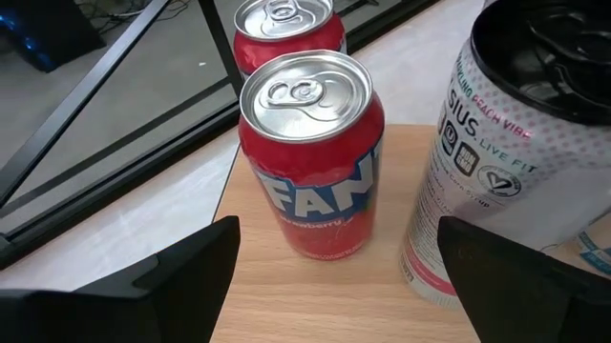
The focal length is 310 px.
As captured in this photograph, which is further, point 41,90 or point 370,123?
point 41,90

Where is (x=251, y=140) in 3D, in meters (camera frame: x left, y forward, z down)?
(0.023, 0.124, -0.014)

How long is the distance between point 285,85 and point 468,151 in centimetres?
7.7

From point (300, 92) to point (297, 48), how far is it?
3.7 centimetres

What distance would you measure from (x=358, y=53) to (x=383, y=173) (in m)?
0.231

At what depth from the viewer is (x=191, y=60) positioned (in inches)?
75.18

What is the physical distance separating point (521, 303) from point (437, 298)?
0.112 metres

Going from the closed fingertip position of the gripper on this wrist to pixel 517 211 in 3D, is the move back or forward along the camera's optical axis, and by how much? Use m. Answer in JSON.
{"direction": "back", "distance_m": 0.021}

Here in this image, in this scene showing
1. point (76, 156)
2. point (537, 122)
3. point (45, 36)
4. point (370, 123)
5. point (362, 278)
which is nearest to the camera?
point (537, 122)

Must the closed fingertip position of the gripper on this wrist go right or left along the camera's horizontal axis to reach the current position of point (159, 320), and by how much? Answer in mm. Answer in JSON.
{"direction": "left", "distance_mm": 40}

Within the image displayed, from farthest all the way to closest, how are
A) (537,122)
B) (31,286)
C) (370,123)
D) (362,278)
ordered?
(31,286), (362,278), (370,123), (537,122)

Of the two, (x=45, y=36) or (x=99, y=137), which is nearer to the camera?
(x=99, y=137)

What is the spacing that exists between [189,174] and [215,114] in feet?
0.248

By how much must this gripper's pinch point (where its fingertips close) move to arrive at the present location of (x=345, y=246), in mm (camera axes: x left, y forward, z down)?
(-12, 74, 24)

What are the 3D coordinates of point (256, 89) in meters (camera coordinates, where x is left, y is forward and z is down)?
(0.022, 0.132, -0.037)

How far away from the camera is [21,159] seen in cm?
10.7

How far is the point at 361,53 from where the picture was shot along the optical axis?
40.7 cm

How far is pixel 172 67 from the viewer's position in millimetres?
1894

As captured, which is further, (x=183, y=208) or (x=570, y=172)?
(x=183, y=208)

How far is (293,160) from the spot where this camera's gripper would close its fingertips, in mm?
30

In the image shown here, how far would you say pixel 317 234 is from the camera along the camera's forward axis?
165mm

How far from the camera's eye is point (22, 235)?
0.957ft

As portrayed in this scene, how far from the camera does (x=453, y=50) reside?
1.266ft

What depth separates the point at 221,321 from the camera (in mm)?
191

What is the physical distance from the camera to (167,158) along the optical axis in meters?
0.331

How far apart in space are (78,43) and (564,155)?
2580 millimetres

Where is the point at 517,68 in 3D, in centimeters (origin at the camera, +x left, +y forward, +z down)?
(-4.9, 7.2, -2.5)
